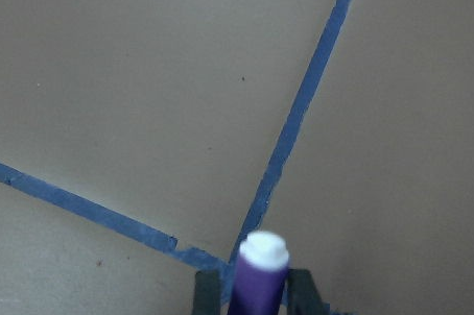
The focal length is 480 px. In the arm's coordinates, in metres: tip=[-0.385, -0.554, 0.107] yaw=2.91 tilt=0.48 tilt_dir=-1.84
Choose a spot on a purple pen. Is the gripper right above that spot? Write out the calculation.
Purple pen: at (262, 260)
Where the gripper would land: (253, 299)
Gap right in the image ≈ 0.002 m
Gap up in the image ≈ 0.011 m
Image right, in the arm's axes = (cos(yaw), sin(yaw)) = (cos(2.91), sin(2.91)) = (-0.973, 0.230)
Image up, in the arm's axes = (-sin(yaw), cos(yaw)) = (-0.230, -0.973)
Move = gap right × image right + gap up × image up = 0.002 × (-0.973, 0.230) + 0.011 × (-0.230, -0.973) = (-0.004, -0.010) m
Target = tip + move = (-0.385, -0.554) + (-0.004, -0.010) = (-0.389, -0.564) m
Distance to move = √((-0.004)² + (-0.010)²) = 0.011 m
Lined up (within 0.02 m)? 0.011 < 0.02, so yes
